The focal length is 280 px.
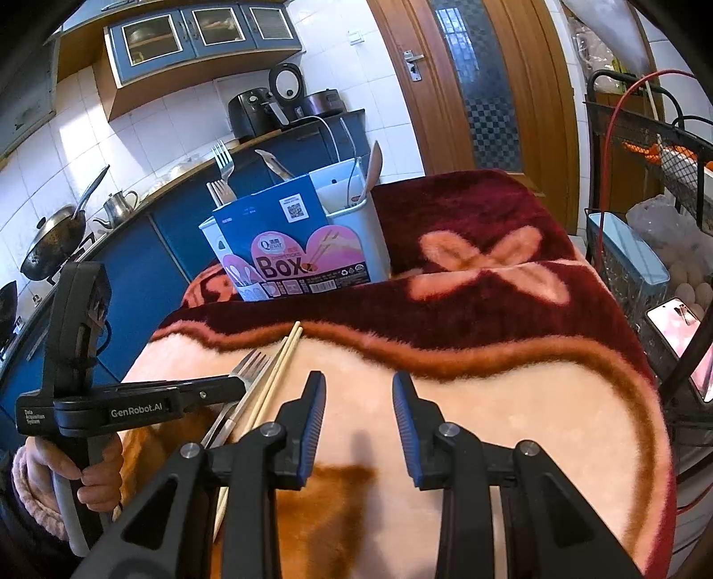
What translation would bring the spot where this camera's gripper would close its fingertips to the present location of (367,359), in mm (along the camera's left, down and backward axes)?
(-6, -1, -62)

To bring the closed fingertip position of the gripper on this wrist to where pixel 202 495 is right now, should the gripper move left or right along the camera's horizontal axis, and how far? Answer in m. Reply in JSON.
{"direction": "left", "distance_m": 0.044}

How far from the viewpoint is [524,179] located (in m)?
1.071

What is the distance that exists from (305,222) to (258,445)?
19.5 centimetres

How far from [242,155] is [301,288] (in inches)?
30.76

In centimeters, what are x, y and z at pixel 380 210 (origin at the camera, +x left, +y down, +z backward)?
(-3.6, -15.0, -39.5)

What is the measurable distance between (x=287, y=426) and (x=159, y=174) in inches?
53.77

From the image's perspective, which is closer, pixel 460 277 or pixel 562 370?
pixel 562 370

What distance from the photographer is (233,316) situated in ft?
0.966

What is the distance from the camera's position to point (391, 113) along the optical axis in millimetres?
1182

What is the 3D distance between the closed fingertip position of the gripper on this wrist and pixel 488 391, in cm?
7.8

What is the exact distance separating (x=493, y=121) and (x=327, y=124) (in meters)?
0.797

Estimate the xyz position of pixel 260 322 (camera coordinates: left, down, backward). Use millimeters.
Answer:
(99, 13, -267)

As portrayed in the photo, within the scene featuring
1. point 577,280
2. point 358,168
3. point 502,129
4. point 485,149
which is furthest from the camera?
point 485,149

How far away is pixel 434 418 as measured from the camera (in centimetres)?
8.6

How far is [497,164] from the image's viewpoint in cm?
110.0

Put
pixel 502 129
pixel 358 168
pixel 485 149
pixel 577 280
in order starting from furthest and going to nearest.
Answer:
pixel 485 149 > pixel 502 129 > pixel 358 168 > pixel 577 280

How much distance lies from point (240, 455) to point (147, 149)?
1.408 m

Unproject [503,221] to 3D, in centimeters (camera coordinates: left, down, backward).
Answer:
(-16.8, -10.1, -27.0)

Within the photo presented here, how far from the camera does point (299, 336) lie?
0.231m

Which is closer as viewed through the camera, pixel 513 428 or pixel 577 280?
pixel 513 428

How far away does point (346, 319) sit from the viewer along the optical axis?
0.230 m

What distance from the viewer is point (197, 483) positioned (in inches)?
2.12

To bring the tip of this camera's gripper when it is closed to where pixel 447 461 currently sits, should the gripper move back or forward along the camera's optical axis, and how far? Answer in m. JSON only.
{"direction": "back", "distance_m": 0.060}

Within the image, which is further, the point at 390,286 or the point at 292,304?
the point at 292,304

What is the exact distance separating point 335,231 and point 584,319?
214mm

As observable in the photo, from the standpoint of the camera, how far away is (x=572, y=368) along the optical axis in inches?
5.02
